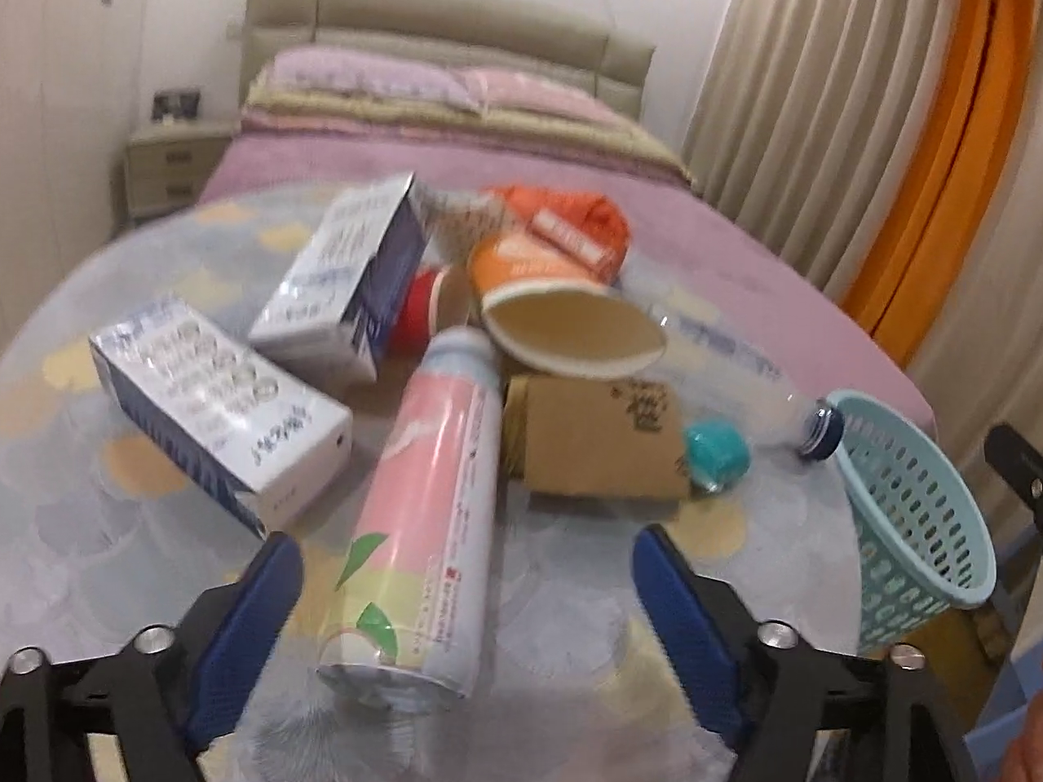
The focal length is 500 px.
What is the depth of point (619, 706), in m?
0.17
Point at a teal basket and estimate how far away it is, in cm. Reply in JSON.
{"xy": [899, 470], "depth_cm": 42.6}
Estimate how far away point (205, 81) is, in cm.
164.2
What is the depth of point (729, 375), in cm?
35.0
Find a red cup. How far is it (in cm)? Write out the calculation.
Pixel: (436, 304)
Edge pixels: (417, 354), (455, 266)
Span in the image = √((455 − 417)² + (354 − 266)²) = 96 px
True span ≈ 5.5 cm
Distance = focal length × true span ÷ span in the image = 500 × 5.5 ÷ 96 = 28.6 cm
